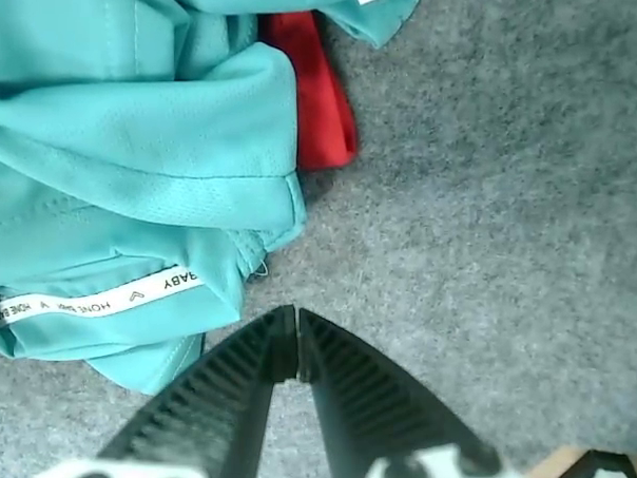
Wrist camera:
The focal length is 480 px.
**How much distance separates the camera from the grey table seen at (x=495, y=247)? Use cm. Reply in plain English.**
Seen from the camera, the grey table seen at (x=495, y=247) lies at a depth of 17.4 centimetres.

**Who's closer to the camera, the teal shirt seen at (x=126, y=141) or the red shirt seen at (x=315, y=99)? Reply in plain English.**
In the comparison between the teal shirt seen at (x=126, y=141) and the red shirt seen at (x=315, y=99), the closer to the camera is the teal shirt.

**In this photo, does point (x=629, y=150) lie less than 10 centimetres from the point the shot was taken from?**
nope

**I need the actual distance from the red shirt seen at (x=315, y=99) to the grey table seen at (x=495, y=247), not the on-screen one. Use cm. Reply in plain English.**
The red shirt seen at (x=315, y=99) and the grey table seen at (x=495, y=247) are 8.3 centimetres apart.

